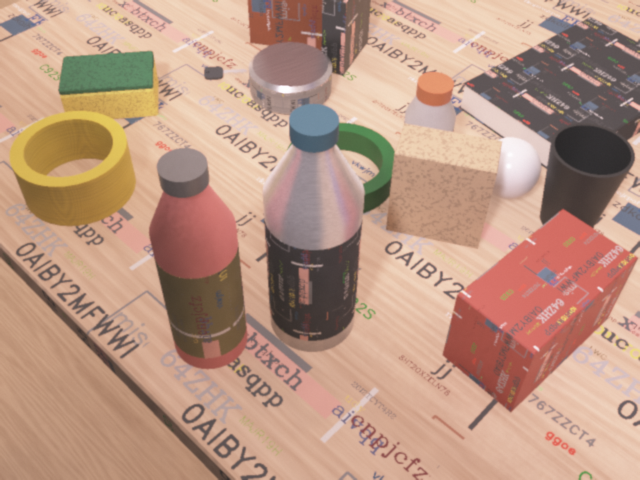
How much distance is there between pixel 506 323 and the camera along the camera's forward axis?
0.50m

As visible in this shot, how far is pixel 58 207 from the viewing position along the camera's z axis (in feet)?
2.09

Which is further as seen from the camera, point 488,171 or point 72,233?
point 72,233

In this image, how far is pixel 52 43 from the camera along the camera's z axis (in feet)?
2.75

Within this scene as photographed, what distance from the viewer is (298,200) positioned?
0.46m

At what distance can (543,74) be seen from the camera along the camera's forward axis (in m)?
0.76

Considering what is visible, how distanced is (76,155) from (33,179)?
0.292 feet

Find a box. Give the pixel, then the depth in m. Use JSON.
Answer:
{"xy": [442, 185], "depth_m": 0.599}

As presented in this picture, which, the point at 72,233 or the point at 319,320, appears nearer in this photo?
the point at 319,320

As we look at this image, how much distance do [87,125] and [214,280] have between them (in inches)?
10.80

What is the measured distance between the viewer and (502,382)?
0.53m

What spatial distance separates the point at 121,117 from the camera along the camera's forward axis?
0.75 meters

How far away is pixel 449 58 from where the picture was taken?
0.83m

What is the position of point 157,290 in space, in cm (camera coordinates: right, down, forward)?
(-13.2, 4.1, 60.8)

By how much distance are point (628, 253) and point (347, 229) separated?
213 millimetres

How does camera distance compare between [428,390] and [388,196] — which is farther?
[388,196]

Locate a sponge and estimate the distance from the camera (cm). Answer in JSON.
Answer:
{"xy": [111, 84], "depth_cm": 72.4}

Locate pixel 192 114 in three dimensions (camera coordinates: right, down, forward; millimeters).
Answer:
(-129, -127, 758)

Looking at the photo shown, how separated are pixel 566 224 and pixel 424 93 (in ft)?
0.51
